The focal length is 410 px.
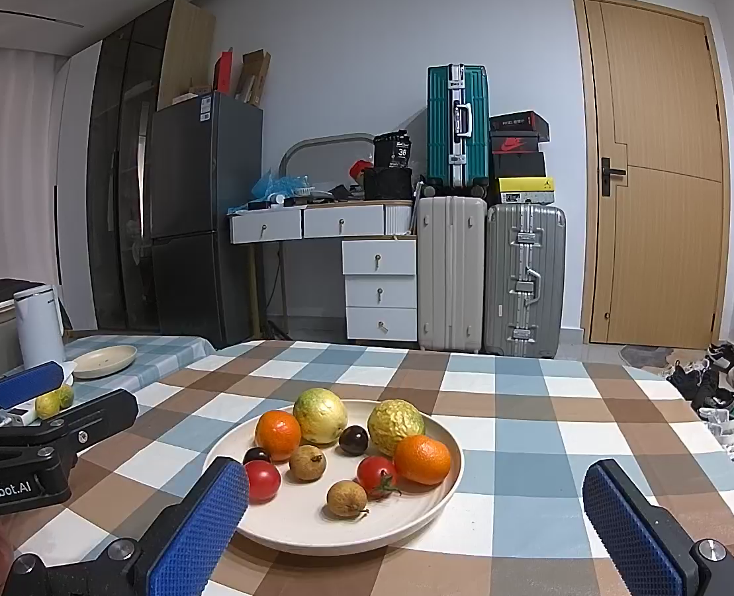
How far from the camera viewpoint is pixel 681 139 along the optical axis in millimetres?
1740

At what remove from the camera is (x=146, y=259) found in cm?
237.7

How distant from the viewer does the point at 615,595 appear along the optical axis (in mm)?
149

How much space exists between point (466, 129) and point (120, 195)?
2.227 m

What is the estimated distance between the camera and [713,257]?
1791 millimetres

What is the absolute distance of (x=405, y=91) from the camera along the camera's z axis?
2.177m

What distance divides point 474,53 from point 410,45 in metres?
0.388

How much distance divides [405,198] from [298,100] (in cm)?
112.4

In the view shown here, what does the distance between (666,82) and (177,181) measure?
292.3cm

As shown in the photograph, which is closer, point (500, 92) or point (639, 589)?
point (639, 589)

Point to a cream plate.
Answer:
(331, 539)

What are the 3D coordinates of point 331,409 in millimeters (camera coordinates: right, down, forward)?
(-31, 94, 338)

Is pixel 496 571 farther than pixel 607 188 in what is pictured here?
No

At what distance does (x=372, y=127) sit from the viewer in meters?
2.265

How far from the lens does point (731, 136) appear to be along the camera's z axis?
1599 millimetres

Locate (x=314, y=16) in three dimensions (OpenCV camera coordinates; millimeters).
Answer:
(-408, -1904, 2235)

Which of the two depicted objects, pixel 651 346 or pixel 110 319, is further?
pixel 110 319

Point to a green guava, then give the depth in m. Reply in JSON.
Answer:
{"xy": [320, 415], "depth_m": 0.333}

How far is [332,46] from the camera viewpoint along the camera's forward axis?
224.3 centimetres
